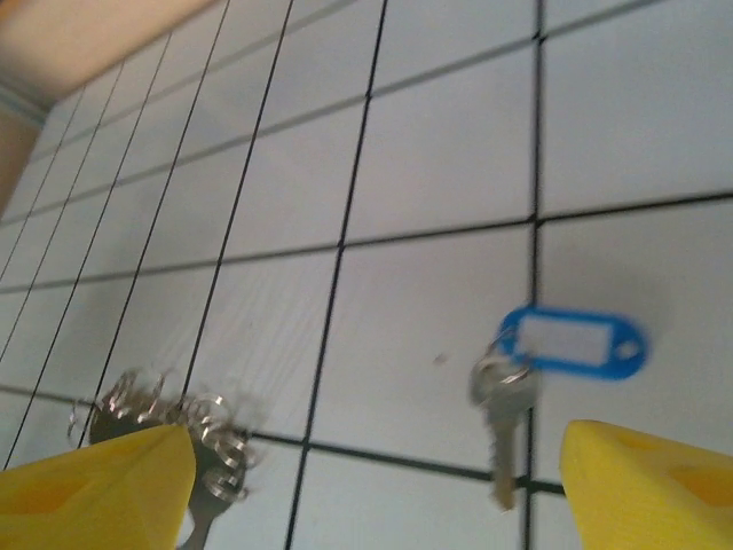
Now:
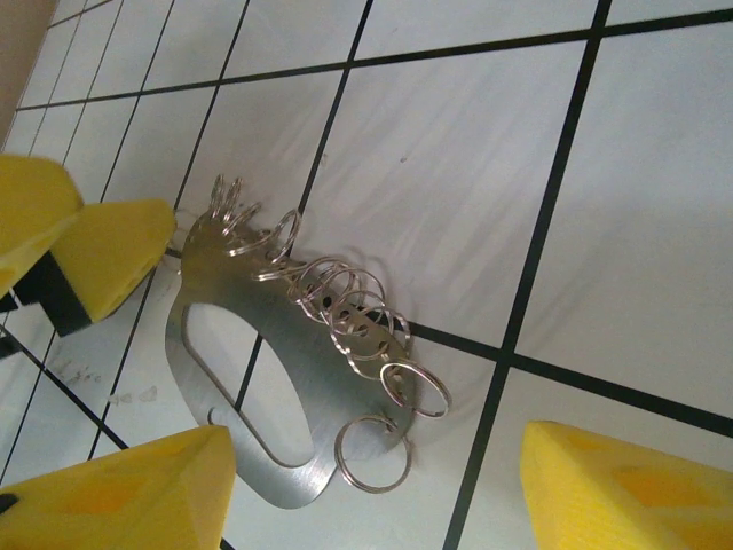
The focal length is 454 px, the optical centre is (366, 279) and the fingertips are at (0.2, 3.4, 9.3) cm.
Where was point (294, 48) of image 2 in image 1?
[192, 243]
